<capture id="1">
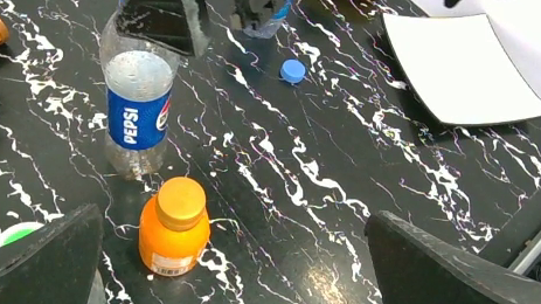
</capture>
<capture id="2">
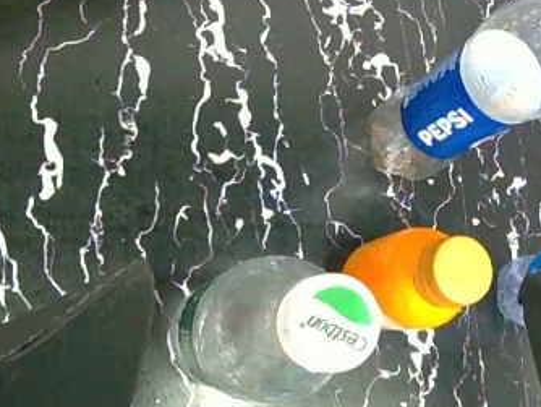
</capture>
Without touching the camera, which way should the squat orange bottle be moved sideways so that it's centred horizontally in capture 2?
left
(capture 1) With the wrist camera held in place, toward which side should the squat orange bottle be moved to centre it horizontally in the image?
right
